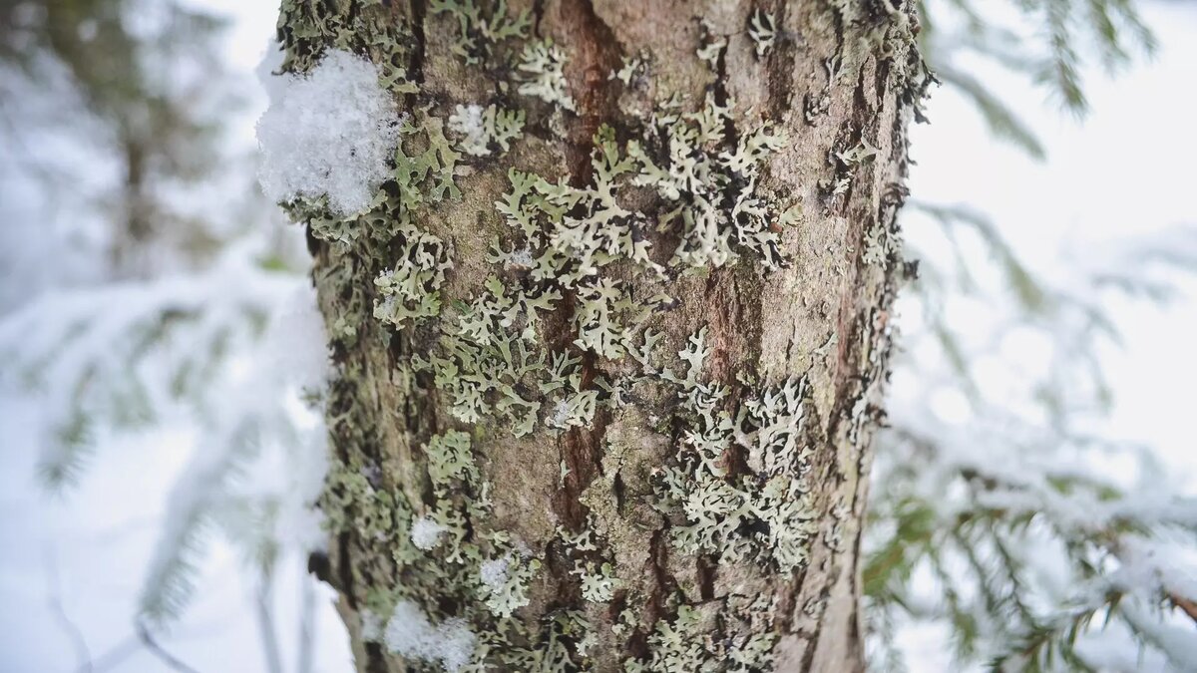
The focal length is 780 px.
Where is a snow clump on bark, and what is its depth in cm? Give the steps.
Pixel: (328, 135)
Endpoints: (303, 196), (359, 58)
Size in pixels = sqrt((359 - 303)^2 + (196 - 58)^2) = 149 px
Real size ≈ 4.6 cm
Depth = focal length * real size / size in pixels = 780 * 4.6 / 149 = 24.1 cm
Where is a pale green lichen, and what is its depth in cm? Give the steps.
Pixel: (750, 496)
Endpoints: (702, 331), (762, 563)
Size in pixels = sqrt((762 - 702)^2 + (563 - 331)^2) = 240 px
Real size ≈ 8.0 cm
Depth = focal length * real size / size in pixels = 780 * 8.0 / 240 = 26.0 cm
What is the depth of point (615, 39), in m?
0.211
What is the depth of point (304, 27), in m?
0.244
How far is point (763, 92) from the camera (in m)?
0.222
